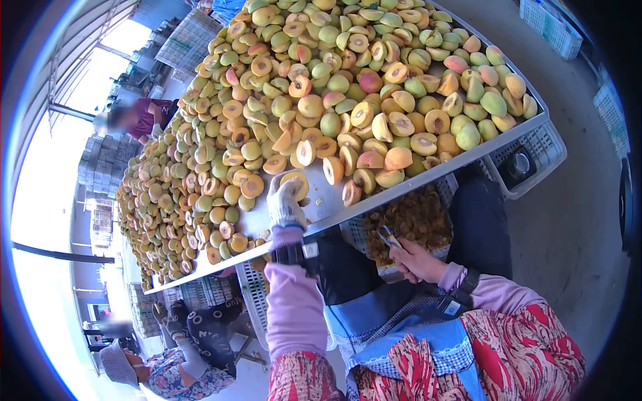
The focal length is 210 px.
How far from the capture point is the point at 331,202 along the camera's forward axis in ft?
1.571

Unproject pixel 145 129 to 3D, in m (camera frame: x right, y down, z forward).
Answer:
(-1.668, -0.719, 1.267)

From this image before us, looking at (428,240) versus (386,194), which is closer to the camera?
(386,194)

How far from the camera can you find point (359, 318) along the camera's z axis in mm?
372

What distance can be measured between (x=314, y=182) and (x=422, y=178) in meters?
0.265

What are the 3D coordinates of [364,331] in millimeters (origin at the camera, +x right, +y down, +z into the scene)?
(85, 258, 360)

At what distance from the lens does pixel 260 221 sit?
1.885ft

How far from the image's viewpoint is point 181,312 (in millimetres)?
984

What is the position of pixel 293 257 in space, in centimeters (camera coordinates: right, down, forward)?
(-5.2, 9.1, 34.9)

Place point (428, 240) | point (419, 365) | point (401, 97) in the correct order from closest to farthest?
point (419, 365) < point (401, 97) < point (428, 240)

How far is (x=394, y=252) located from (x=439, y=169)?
179 mm

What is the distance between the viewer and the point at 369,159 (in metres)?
0.393

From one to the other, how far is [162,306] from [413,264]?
4.317ft

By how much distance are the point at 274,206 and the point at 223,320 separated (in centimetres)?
76.2

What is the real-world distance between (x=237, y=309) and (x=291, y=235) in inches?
30.42

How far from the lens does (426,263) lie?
32.4 cm

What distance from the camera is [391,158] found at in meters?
0.365

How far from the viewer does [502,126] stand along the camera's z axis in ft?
0.922

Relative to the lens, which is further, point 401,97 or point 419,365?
point 401,97

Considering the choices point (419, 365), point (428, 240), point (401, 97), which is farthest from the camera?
point (428, 240)

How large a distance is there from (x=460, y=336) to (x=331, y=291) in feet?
0.868

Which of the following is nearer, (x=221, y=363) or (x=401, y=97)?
(x=401, y=97)

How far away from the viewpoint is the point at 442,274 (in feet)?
1.000
